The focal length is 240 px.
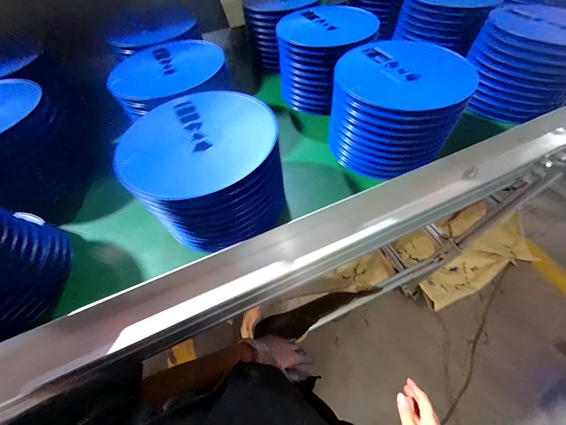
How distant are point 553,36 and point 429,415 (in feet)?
2.070

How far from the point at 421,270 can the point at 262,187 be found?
99.4 cm

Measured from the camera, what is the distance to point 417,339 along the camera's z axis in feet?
4.275

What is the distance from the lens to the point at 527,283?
1.437 metres

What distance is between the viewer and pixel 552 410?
114.0 centimetres

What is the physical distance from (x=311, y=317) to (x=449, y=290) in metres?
0.996

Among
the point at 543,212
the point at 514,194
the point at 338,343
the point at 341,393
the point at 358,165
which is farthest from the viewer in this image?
the point at 543,212

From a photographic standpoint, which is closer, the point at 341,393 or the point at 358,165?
the point at 358,165

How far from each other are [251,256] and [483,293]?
169.0cm

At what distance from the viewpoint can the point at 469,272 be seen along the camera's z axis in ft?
4.848

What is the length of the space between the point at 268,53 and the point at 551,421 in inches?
76.76

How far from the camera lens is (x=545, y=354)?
1.265 meters

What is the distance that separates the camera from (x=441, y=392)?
1.176 meters

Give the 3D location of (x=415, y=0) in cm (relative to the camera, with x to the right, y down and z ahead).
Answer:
(27.2, -43.8, 49.6)

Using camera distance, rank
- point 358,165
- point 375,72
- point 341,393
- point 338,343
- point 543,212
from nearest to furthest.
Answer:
point 375,72
point 358,165
point 341,393
point 338,343
point 543,212

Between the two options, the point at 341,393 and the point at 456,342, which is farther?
the point at 456,342

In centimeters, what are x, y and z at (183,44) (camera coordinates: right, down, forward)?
(-16.4, -27.6, 39.6)

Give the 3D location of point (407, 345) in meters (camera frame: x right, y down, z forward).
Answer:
(0.676, 0.721, 1.309)

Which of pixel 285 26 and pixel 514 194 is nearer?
pixel 285 26

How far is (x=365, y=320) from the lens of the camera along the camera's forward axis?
1.387 m

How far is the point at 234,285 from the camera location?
0.284m

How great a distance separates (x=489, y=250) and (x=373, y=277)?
0.810 meters

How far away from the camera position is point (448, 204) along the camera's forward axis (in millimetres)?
355
